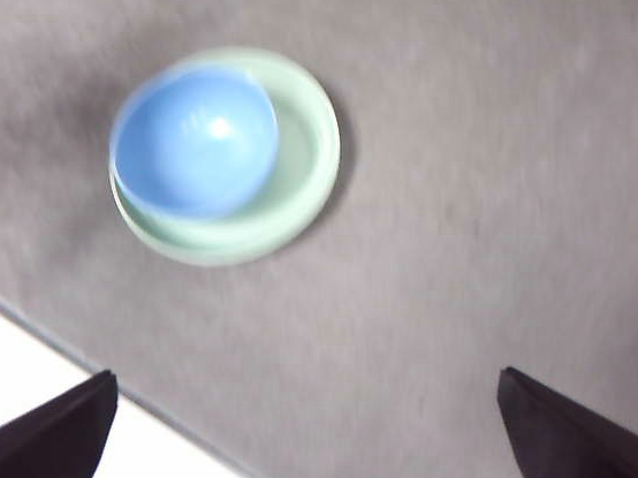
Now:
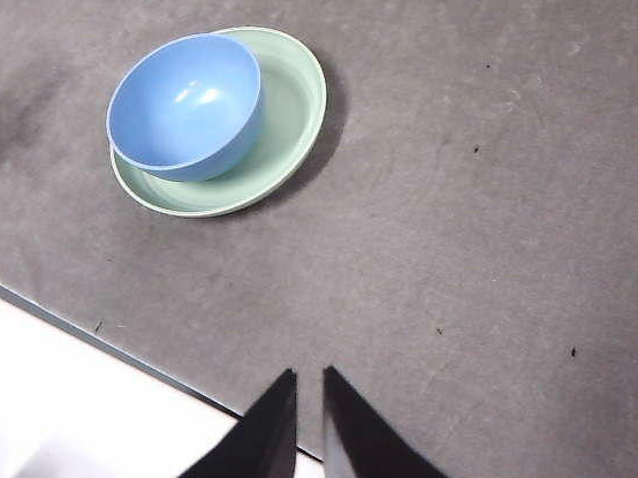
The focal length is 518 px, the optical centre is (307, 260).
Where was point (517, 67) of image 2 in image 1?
[527, 147]
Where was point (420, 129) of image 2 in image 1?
[426, 197]
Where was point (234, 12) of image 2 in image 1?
[249, 22]
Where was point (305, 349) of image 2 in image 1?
[294, 404]
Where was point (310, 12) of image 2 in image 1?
[329, 40]
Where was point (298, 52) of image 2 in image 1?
[313, 95]
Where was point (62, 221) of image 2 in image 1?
[54, 232]
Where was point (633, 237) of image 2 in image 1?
[607, 344]
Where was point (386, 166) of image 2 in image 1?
[389, 230]
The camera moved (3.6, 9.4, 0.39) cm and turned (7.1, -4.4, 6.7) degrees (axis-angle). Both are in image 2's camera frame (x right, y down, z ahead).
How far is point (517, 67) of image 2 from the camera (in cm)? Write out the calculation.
Same point in image 1: (527, 147)
Lens distortion: small
Corrected for the turn = (527, 147) rotated by (-7.1, 4.4, -6.7) degrees = (559, 183)
Disparity in y = 183 - 67 = 116 px
Pixels from centre = 183 - 260 = -77 px
Depth = (focal length * move down - pixels from centre * move ahead) / disparity = (518 * 9.4 - (-77) * 0.39) / 116 = (4869.2 - (-30.03)) / 116 = 4899.23 / 116 = 42.2 cm
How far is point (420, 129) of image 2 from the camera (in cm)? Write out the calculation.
Same point in image 1: (426, 197)
Lens distortion: small
Corrected for the turn = (426, 197) rotated by (-7.1, 4.4, -6.7) degrees = (463, 245)
Disparity in y = 245 - 129 = 116 px
Pixels from centre = 245 - 260 = -15 px
Depth = (focal length * move down - pixels from centre * move ahead) / disparity = (518 * 9.4 - (-15) * 0.39) / 116 = (4869.2 - (-5.85)) / 116 = 4875.05 / 116 = 42.0 cm
